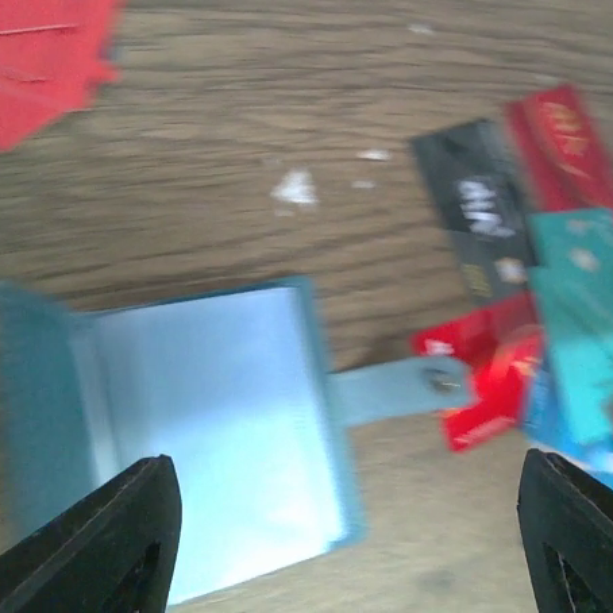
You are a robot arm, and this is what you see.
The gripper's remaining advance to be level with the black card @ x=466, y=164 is 18.5 cm.
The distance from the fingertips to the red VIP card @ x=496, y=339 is 16.2 cm.
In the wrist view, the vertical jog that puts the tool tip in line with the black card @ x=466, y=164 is 2.1 cm up.
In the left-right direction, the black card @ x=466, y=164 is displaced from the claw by 5.7 cm right.
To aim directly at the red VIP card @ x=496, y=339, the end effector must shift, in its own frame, down.
